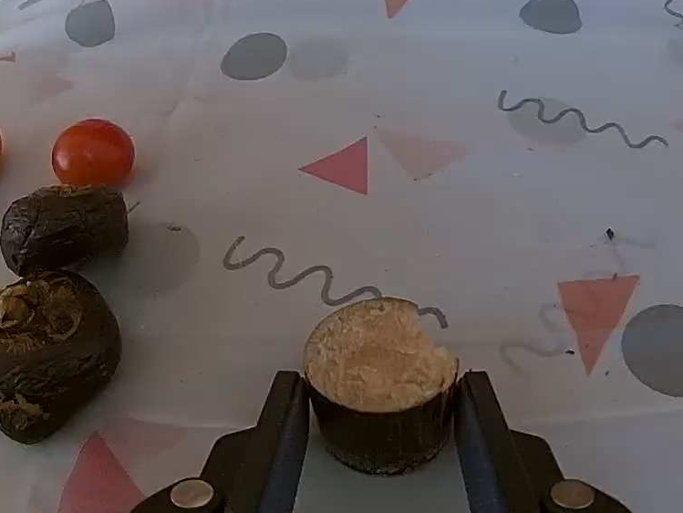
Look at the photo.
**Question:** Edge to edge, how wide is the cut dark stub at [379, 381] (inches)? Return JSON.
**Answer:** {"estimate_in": 1.1}

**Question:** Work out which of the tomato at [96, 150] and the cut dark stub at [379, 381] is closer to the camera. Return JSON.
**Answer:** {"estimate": "cut dark stub"}

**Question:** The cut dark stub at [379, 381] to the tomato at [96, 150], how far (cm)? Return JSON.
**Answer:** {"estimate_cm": 12.8}

